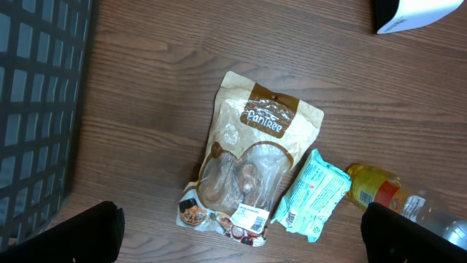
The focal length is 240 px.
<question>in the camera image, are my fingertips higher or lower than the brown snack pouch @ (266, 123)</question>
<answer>lower</answer>
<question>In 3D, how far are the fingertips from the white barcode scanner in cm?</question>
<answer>34.0 centimeters</answer>
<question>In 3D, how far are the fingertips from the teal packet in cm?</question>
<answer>27.3 centimeters</answer>
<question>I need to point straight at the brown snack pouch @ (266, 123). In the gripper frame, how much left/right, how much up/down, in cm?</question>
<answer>4.4 centimeters to the right / 6.3 centimeters down</answer>
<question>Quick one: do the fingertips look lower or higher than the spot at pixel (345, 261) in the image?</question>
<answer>higher</answer>
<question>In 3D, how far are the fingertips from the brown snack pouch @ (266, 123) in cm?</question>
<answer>24.5 centimeters</answer>
